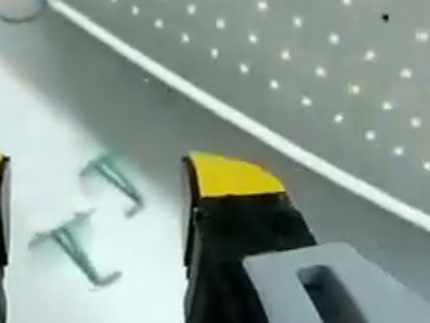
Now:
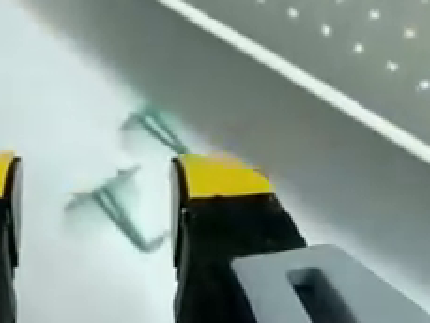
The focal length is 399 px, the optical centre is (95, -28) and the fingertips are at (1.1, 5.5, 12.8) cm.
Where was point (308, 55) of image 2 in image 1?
[258, 107]
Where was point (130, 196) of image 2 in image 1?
[86, 235]
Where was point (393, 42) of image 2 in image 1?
[338, 96]
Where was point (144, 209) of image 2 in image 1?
[99, 247]
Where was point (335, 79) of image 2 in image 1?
[282, 129]
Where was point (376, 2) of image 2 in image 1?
[322, 60]
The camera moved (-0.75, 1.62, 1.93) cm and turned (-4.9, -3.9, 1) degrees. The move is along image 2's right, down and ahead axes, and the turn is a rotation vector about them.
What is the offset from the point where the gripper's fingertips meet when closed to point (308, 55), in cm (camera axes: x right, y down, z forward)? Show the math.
Match in image 1: (258, 107)
Lens distortion: too large to triangulate
Depth by eye: about 23.7 cm
Right of the camera: about 14.4 cm
Down from the camera: about 5.6 cm
From the fingertips = (right, down, depth) - fingertips = (14.4, 5.6, 23.7) - (1.1, 5.5, 12.8) = (13.3, 0.1, 10.9) cm
Would the fingertips close on that exact spot? no
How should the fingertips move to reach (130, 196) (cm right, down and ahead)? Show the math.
Match in image 1: (86, 235)
Lens distortion: too large to triangulate
Depth by eye: about 18.4 cm
Right of the camera: about 1.8 cm
Down from the camera: about 11.7 cm
From the fingertips = (right, down, depth) - fingertips = (1.8, 11.7, 18.4) - (1.1, 5.5, 12.8) = (0.7, 6.2, 5.6) cm
Would the fingertips close on that exact spot? no
